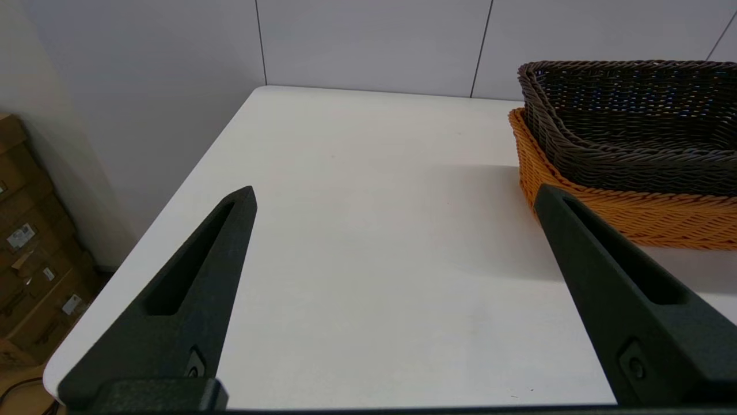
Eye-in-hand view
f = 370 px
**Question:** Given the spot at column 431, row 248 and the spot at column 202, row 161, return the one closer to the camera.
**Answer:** The spot at column 431, row 248

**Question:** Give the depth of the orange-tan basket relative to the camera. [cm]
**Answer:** Approximately 36.3 centimetres

